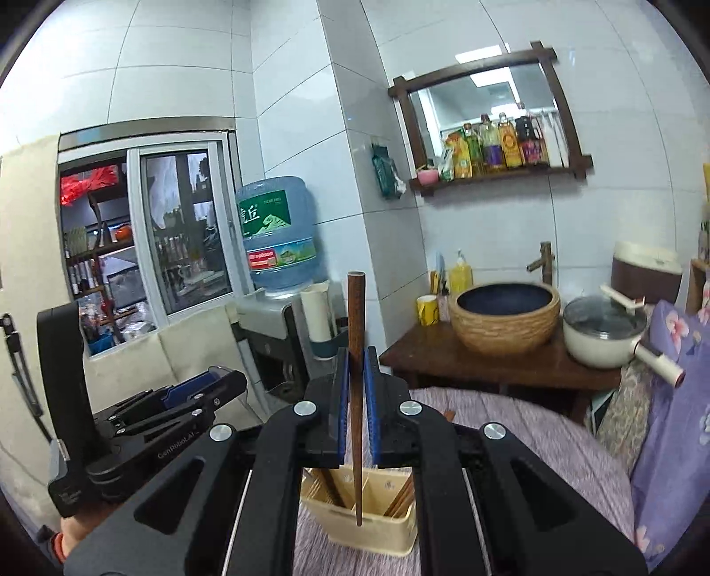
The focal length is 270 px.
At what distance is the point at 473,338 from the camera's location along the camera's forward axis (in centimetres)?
73.2

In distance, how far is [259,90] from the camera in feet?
3.289

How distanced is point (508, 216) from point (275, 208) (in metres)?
0.862

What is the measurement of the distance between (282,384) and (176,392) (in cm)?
101.3

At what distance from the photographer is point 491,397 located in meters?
0.563

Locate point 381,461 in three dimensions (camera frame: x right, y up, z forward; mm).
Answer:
(7, -50, 66)

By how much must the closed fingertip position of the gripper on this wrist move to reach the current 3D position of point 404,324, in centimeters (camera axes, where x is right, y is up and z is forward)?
(18.7, -11.2, 92.3)

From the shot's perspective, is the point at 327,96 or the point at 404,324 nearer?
the point at 327,96

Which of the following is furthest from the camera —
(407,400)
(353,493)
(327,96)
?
(327,96)

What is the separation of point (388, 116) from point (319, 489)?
1.245 metres

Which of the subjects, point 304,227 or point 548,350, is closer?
point 548,350

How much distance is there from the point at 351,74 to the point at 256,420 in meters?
1.506

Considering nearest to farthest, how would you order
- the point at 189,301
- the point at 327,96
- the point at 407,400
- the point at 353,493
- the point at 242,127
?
the point at 407,400 < the point at 353,493 < the point at 327,96 < the point at 189,301 < the point at 242,127

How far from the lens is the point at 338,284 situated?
3.347 feet

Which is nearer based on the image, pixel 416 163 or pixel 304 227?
pixel 304 227

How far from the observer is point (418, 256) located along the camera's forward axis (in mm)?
1148

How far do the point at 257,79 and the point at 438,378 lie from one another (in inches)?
60.60

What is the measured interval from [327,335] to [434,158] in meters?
0.841

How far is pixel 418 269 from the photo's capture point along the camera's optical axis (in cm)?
114.6

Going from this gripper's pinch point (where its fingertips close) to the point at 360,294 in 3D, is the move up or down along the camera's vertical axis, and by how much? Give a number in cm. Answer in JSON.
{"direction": "up", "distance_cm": 3.3}

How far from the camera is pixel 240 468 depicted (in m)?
0.062

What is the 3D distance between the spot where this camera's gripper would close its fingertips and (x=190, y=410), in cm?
10.9

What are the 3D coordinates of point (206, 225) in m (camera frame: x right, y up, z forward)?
(-0.621, 0.251, 0.995)

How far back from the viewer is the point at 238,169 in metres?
1.028

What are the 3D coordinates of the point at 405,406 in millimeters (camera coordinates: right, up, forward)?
(16, -39, 80)

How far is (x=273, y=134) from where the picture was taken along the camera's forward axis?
1.022 metres

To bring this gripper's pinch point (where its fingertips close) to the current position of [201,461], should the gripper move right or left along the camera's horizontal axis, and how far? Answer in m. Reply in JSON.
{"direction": "left", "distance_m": 0.043}
